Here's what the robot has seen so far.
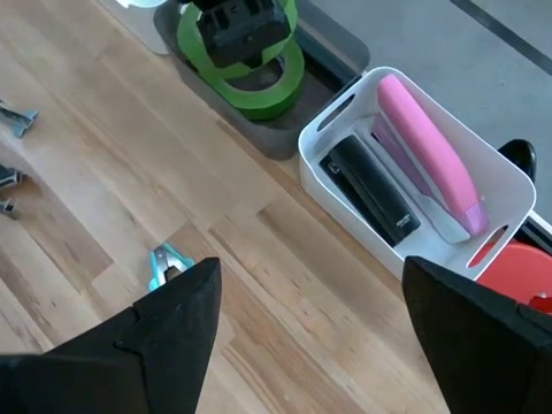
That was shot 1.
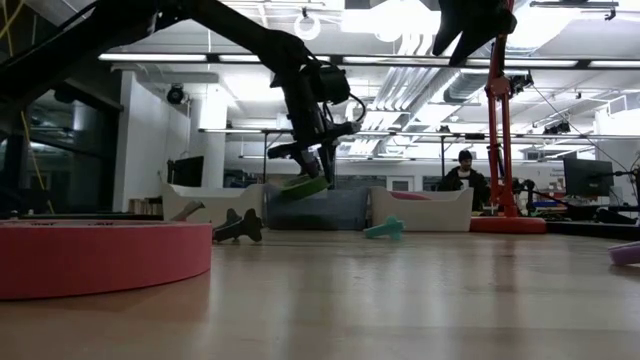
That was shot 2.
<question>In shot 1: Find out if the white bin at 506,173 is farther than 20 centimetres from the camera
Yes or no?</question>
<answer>Yes.</answer>
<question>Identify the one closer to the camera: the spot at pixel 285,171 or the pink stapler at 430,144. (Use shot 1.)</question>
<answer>pink stapler at 430,144</answer>
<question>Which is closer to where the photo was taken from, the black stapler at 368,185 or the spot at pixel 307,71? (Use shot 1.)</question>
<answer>black stapler at 368,185</answer>
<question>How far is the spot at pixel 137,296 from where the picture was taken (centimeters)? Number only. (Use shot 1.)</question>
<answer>36.6</answer>
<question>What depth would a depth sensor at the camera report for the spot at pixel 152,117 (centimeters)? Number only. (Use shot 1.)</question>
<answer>42.7</answer>
